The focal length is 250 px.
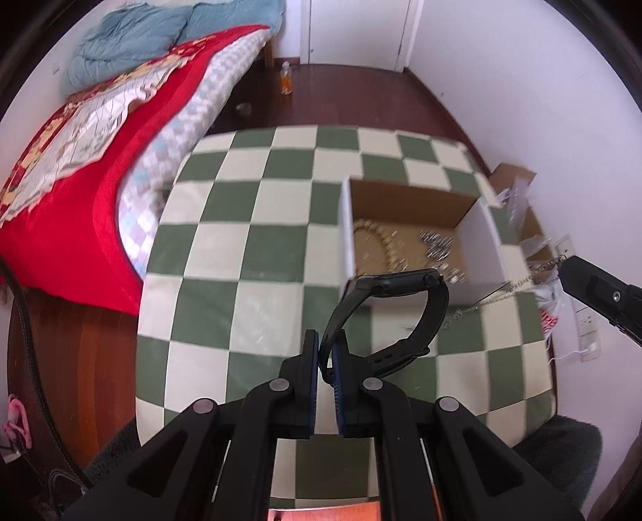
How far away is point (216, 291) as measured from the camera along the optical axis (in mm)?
266

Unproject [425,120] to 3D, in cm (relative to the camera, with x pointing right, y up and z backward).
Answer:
(65.7, 97.5, -126.0)

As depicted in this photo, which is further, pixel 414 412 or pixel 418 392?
pixel 418 392

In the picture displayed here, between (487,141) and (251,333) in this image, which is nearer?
(251,333)

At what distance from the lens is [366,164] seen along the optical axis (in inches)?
14.46

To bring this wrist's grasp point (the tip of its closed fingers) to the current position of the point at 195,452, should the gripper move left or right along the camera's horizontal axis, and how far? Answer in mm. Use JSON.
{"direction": "left", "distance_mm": 34}

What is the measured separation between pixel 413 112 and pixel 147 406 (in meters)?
1.800

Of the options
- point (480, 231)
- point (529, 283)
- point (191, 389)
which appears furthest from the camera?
point (529, 283)

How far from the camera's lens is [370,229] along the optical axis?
307mm

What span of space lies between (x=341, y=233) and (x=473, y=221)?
181mm

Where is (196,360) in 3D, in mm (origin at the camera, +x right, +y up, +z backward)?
(-138, -97, -231)

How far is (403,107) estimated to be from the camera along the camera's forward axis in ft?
4.280

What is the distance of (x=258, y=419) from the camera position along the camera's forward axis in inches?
2.43

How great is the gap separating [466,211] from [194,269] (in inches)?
14.32

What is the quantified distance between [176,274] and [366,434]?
29.0 centimetres

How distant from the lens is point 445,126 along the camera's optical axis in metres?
1.259

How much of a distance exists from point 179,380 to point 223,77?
84.2 centimetres

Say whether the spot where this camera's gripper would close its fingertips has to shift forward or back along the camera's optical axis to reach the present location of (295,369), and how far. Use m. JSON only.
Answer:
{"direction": "back", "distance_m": 0.040}

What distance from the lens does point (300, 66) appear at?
5.189 feet

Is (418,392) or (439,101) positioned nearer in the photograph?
(418,392)

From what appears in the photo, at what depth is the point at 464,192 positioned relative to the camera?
14.20 inches

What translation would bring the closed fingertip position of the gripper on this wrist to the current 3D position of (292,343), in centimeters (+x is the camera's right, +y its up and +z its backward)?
(-3.1, -3.9, -11.7)

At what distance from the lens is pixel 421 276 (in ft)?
0.340

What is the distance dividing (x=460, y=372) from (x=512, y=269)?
0.640 ft

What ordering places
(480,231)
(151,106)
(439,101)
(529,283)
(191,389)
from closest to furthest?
(191,389) < (480,231) < (529,283) < (151,106) < (439,101)

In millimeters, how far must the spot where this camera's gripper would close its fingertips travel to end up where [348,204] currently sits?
150

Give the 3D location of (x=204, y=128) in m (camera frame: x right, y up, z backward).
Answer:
(-0.282, 0.344, -0.465)
